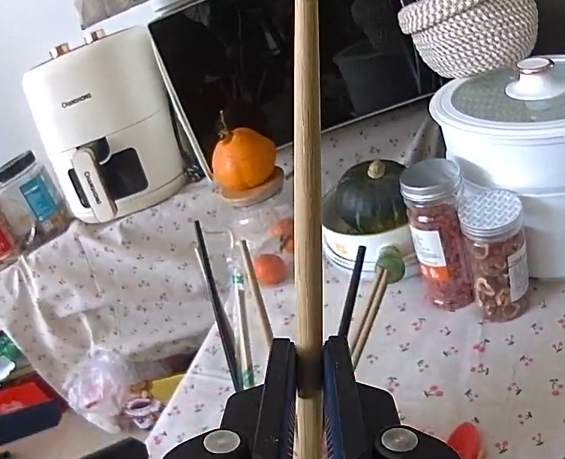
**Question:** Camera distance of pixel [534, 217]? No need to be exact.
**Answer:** ~378 mm

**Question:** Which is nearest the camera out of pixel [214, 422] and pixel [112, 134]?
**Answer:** Pixel [214, 422]

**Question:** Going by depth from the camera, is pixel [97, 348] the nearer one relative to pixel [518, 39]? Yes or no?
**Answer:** No

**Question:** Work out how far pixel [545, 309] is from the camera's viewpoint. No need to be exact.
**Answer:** ~398 mm

